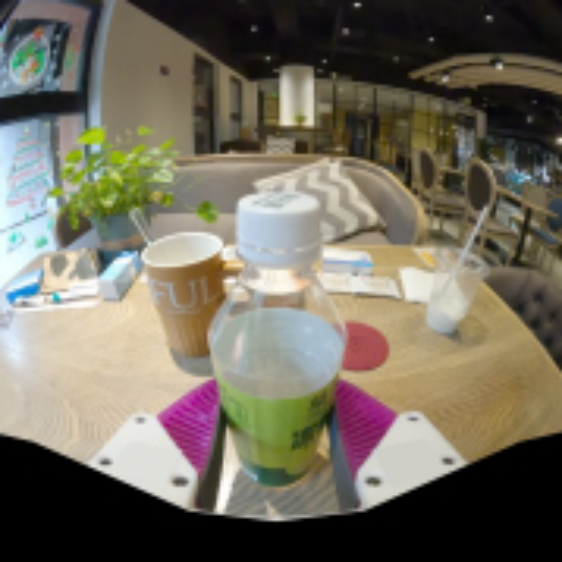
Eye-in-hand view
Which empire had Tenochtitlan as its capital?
The Aztec Empire
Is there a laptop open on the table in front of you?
No, there isn't.
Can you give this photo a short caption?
Gripper at a bottle on a café table
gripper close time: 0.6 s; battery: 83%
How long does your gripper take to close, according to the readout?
0.6 s
Find the real distance, not the image one, between the point at x=456, y=318 and the leafy green plant at pixel x=114, y=174. [centimeters] Answer in a sentence.
The distance of the point at x=456, y=318 from the leafy green plant at pixel x=114, y=174 is about 60.7 centimeters.
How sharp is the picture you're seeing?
Somewhat blurry and low-resolution
Which one is closer up, the brown paper cup at pixel x=183, y=293 or the leafy green plant at pixel x=114, y=174? Answer in a sentence.
Of the brown paper cup at pixel x=183, y=293 and the leafy green plant at pixel x=114, y=174, the one in front from the camera's view is the brown paper cup.
